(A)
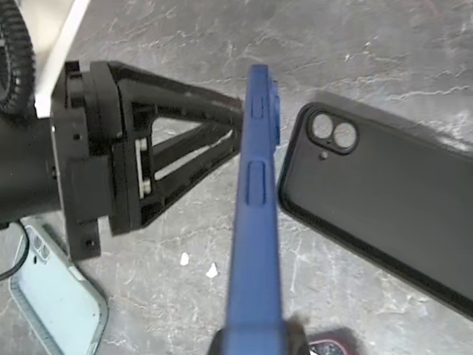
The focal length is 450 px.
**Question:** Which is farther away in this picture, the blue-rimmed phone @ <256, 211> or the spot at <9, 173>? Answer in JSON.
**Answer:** {"answer": "spot at <9, 173>"}

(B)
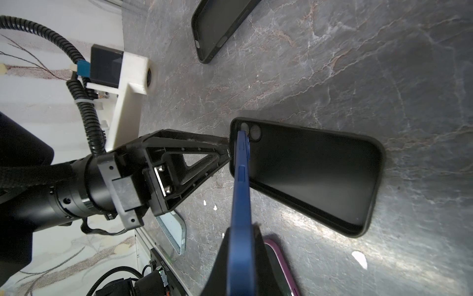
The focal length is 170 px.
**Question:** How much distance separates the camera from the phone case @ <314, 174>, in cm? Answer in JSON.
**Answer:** {"answer_cm": 15.1}

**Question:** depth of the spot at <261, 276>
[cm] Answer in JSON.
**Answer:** {"answer_cm": 6.1}

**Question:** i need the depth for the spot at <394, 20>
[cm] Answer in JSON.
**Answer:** {"answer_cm": 10.8}

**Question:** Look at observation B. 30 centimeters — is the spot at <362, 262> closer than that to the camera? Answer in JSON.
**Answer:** {"answer": true}

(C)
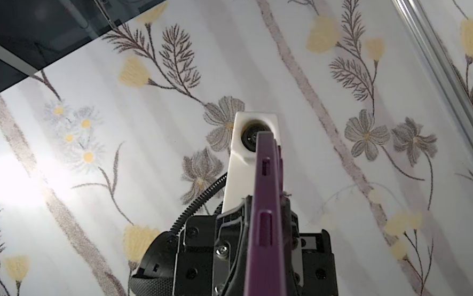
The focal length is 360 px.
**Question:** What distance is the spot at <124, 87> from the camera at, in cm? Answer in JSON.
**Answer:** {"answer_cm": 75.2}

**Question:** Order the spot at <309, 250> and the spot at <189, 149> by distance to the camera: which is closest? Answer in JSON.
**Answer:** {"answer": "spot at <309, 250>"}

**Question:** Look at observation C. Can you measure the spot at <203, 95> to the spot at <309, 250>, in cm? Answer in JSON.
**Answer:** {"answer_cm": 56.8}

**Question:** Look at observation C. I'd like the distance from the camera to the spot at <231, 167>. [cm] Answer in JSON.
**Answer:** {"answer_cm": 25.8}

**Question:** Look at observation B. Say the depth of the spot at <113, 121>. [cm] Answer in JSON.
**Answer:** {"answer_cm": 14.8}

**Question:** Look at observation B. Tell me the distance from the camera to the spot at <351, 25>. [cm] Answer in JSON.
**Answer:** {"answer_cm": 12.4}

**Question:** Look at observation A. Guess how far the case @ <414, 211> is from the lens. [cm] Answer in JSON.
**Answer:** {"answer_cm": 26.9}

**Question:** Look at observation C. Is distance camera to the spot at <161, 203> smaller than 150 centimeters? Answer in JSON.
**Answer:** {"answer": true}

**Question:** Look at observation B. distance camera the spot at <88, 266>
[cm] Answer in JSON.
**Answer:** {"answer_cm": 57.3}

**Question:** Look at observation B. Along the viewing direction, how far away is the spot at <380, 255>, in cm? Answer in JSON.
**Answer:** {"answer_cm": 12.3}

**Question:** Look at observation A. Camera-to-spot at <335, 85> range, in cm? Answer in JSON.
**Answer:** {"answer_cm": 30.2}

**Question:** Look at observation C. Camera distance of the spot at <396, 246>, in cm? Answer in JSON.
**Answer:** {"answer_cm": 74.7}

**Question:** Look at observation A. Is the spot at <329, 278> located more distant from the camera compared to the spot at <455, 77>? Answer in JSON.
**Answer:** {"answer": true}

